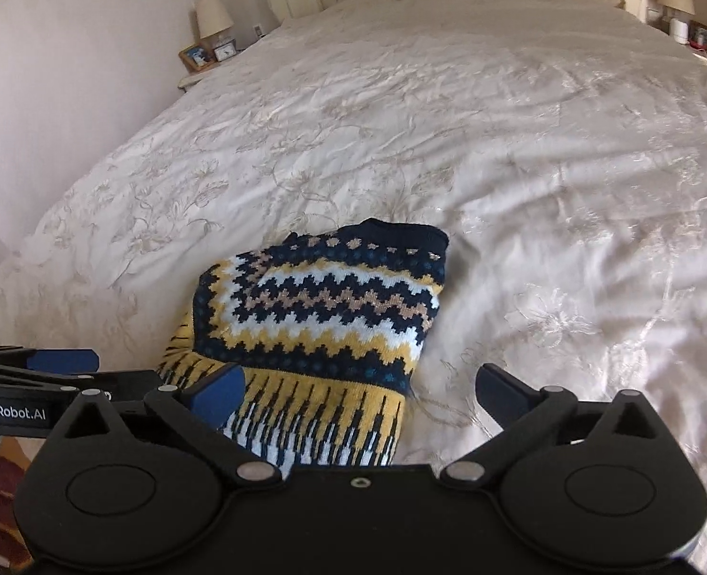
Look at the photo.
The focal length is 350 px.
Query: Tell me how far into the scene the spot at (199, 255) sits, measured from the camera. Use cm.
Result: 40.0 centimeters
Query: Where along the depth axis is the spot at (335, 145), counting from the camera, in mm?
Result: 486 millimeters
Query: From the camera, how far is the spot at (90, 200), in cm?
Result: 60.6 centimeters
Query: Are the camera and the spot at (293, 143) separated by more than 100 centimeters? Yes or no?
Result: no
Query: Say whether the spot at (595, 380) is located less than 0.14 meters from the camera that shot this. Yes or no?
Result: no
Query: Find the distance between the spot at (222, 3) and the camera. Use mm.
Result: 1409 millimeters
